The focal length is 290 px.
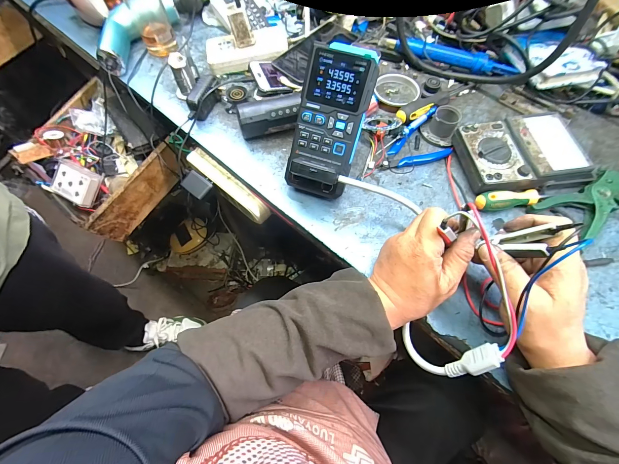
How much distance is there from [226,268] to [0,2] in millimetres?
1039

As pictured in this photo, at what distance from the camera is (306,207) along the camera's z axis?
421 millimetres

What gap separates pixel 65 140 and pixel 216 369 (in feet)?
2.424

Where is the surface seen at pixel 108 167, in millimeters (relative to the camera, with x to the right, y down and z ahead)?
(-432, -138, 617)

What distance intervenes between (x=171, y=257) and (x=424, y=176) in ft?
3.322

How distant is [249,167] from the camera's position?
17.84 inches

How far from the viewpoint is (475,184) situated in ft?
1.365

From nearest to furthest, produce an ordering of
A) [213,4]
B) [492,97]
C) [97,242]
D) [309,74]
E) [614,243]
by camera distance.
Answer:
[309,74] → [614,243] → [492,97] → [213,4] → [97,242]

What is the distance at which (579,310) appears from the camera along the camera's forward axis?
25.3 cm

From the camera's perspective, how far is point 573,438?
0.255 metres

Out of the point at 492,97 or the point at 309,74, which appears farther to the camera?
the point at 492,97

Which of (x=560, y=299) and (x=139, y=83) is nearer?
(x=560, y=299)

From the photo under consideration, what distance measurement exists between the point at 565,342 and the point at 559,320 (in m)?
0.029

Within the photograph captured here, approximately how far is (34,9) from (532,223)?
103.8 cm

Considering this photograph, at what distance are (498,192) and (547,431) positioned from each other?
28.5 centimetres

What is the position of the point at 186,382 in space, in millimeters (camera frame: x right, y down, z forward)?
(-104, 128, 243)

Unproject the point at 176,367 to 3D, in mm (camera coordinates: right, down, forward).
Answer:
(-118, 120, 254)

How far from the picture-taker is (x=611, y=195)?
0.414m

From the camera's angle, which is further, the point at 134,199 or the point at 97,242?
the point at 97,242

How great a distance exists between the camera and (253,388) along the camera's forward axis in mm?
282

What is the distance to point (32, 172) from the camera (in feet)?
2.024

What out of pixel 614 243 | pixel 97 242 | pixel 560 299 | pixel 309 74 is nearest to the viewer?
pixel 560 299

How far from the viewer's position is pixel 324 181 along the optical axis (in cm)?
36.6
